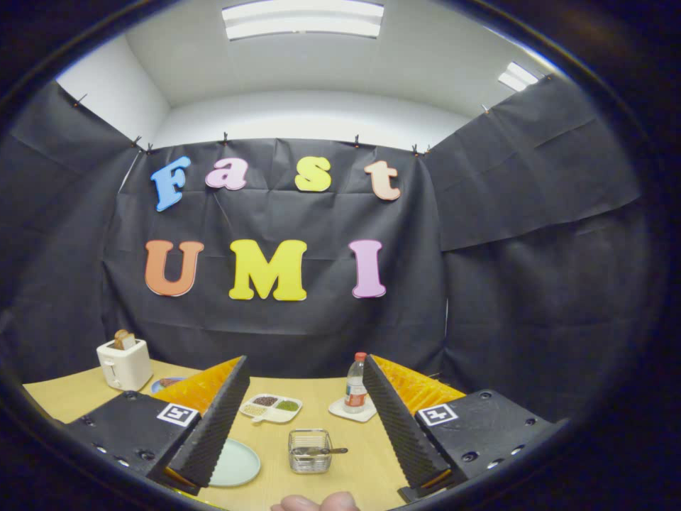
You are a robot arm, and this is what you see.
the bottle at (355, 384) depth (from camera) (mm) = 504
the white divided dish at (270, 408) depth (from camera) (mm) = 479
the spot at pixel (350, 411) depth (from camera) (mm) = 483
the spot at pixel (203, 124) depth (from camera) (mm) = 1211
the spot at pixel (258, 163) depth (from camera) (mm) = 1136
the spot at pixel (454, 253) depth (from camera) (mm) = 1080
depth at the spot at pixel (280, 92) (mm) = 1440
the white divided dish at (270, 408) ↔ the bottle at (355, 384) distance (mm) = 256
